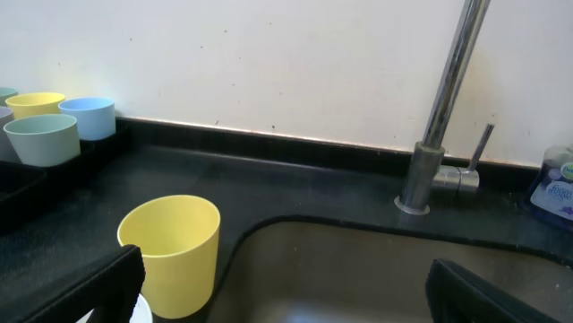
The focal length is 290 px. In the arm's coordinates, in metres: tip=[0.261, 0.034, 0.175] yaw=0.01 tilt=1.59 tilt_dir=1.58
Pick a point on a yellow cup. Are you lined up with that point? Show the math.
Yellow cup: pixel (170, 225)
Going straight down, the gripper lands: below the picture
Error right in the picture ~ -0.106 m
Error up in the picture ~ 0.139 m
Picture right, in the arm's axes = (cos(yaw), sin(yaw)) = (cos(0.01), sin(0.01)) = (1.000, 0.010)
Picture up, in the arm's axes = (-sin(yaw), cos(yaw)) = (-0.010, 1.000)
Move = error right * picture right + error up * picture up = -0.106 * (1.000, 0.010) + 0.139 * (-0.010, 1.000) = (-0.107, 0.138) m
Target = tip + move = (0.261, 0.034) + (-0.107, 0.138) = (0.154, 0.172) m
Distance to move = sqrt((-0.107)**2 + 0.138**2) = 0.175 m
Lined up (within 0.02 m)? 0.175 >= 0.02, so no
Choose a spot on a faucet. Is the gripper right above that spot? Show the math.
Faucet: pixel (431, 175)
Going straight down, the gripper lands: below the picture
Error right in the picture ~ 0.191 m
Error up in the picture ~ 0.262 m
Picture right, in the arm's axes = (cos(yaw), sin(yaw)) = (cos(0.01), sin(0.01)) = (1.000, 0.010)
Picture up, in the arm's axes = (-sin(yaw), cos(yaw)) = (-0.010, 1.000)
Move = error right * picture right + error up * picture up = 0.191 * (1.000, 0.010) + 0.262 * (-0.010, 1.000) = (0.188, 0.264) m
Target = tip + move = (0.261, 0.034) + (0.188, 0.264) = (0.449, 0.298) m
Distance to move = sqrt(0.188**2 + 0.264**2) = 0.324 m
Lined up (within 0.02 m)? 0.324 >= 0.02, so no
